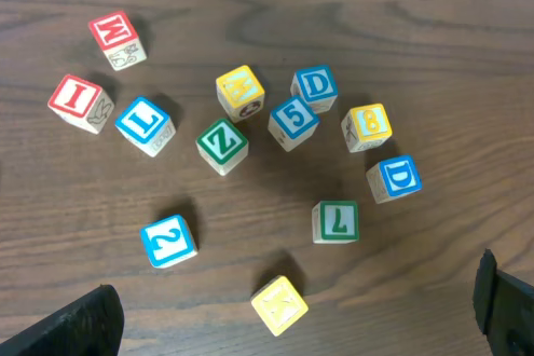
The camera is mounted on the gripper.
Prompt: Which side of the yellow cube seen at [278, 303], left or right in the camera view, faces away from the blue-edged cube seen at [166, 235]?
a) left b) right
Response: b

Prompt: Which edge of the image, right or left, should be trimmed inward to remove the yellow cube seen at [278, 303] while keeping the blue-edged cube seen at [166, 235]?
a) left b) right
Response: b

